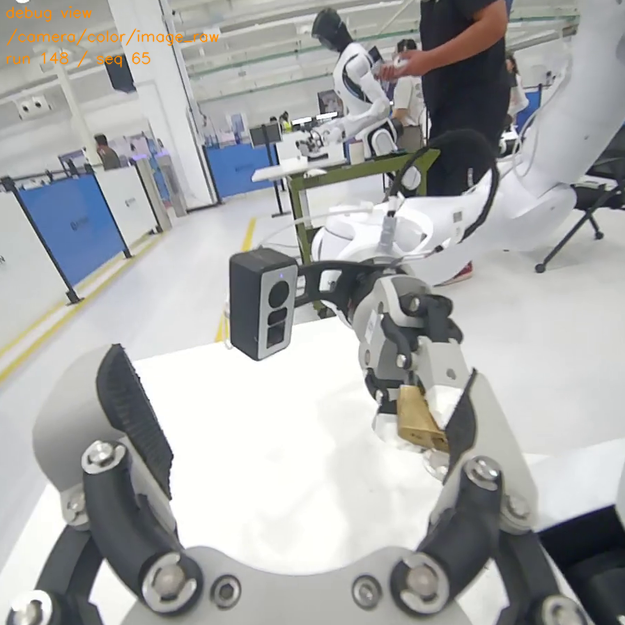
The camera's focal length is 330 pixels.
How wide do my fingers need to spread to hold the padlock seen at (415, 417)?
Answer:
0.7 inches
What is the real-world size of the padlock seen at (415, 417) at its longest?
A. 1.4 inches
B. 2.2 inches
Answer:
A
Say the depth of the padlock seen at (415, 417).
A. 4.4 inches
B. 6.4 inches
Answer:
B
